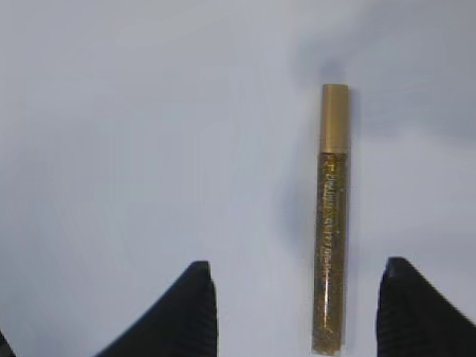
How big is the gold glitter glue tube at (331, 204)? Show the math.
Physical size ≈ 13.0 cm
Endpoints: (327, 354), (335, 85)
Size in pixels = √((335 − 327)² + (354 − 85)²) = 269 px
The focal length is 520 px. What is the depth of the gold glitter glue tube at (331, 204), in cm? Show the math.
Depth = focal length × physical size ÷ size in pixels = 520 × 13.0 ÷ 269 = 25.1 cm
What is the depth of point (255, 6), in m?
0.262
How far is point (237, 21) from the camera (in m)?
0.263
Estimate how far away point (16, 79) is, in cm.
28.2
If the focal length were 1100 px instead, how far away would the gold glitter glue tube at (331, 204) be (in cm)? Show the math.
Depth = focal length × physical size ÷ size in pixels = 1100 × 13.0 ÷ 269 = 53.2 cm
